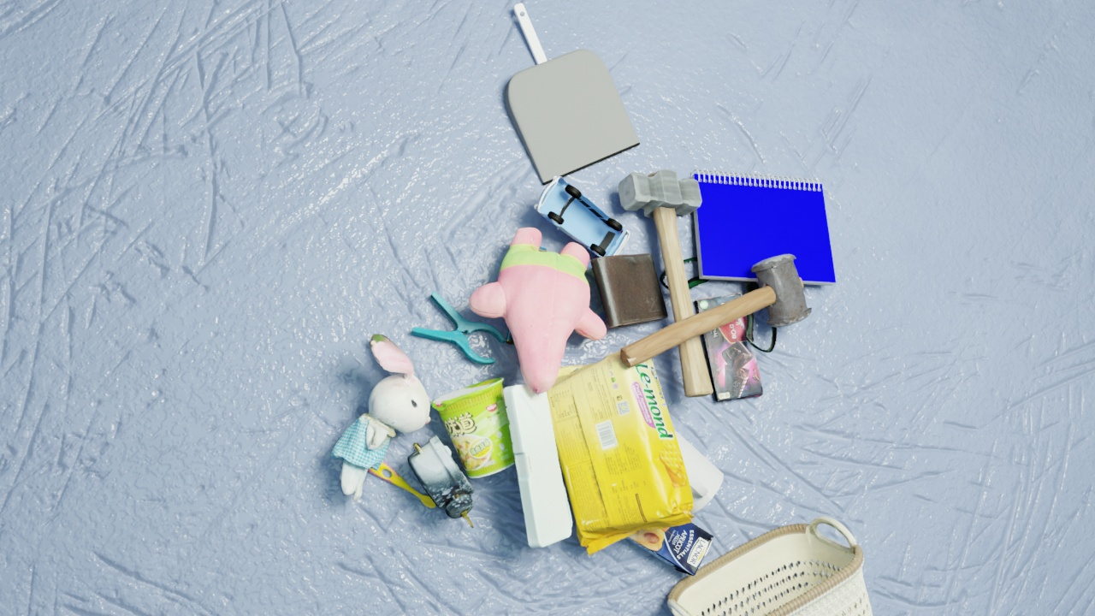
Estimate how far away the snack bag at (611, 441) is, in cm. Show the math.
Edge pixels: (610, 354), (663, 529)
Real size across the view ≈ 23.3 cm
Size in pixels = √((663 - 610)² + (529 - 354)²) = 183 px
Focal length ≈ 780 px
Depth = focal length · real size / size in pixels = 780 · 23.3 / 183 = 99.3 cm
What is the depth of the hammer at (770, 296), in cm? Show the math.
Edge pixels: (621, 349), (804, 294)
Real size across the view ≈ 25.4 cm
Size in pixels = √((804 - 621)² + (349 - 294)²) = 191 px
Depth = focal length · real size / size in pixels = 780 · 25.4 / 191 = 103.7 cm
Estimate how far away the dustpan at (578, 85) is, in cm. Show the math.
Edge pixels: (519, 3), (590, 165)
Real size across the view ≈ 25.8 cm
Size in pixels = √((590 - 519)² + (165 - 3)²) = 177 px
Depth = focal length · real size / size in pixels = 780 · 25.8 / 177 = 113.7 cm
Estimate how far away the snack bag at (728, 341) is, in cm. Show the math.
Edge pixels: (718, 297), (740, 399)
Real size across the view ≈ 15.1 cm
Size in pixels = √((740 - 718)² + (399 - 297)²) = 104 px
Depth = focal length · real size / size in pixels = 780 · 15.1 / 104 = 113.2 cm
